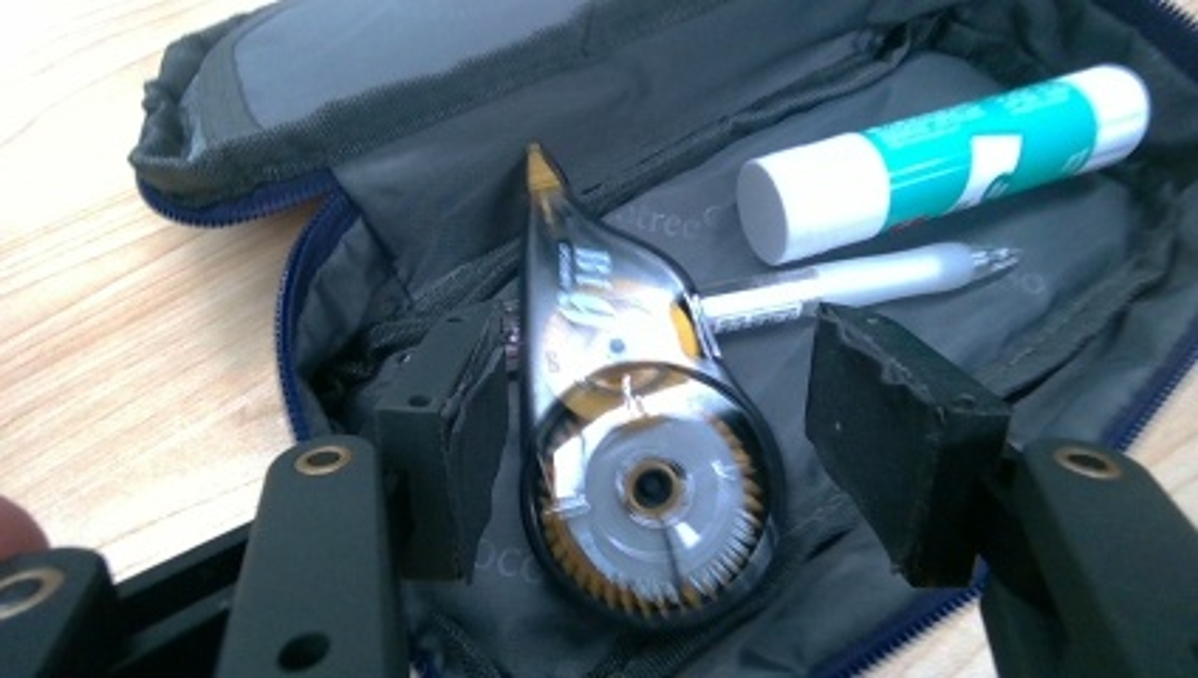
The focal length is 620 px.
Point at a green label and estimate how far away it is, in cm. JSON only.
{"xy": [976, 151], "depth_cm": 14.0}
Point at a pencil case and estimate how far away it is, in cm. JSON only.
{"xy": [363, 105], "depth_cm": 12.1}
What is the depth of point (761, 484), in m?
0.092
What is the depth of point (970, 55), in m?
0.180
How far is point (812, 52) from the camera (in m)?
0.171
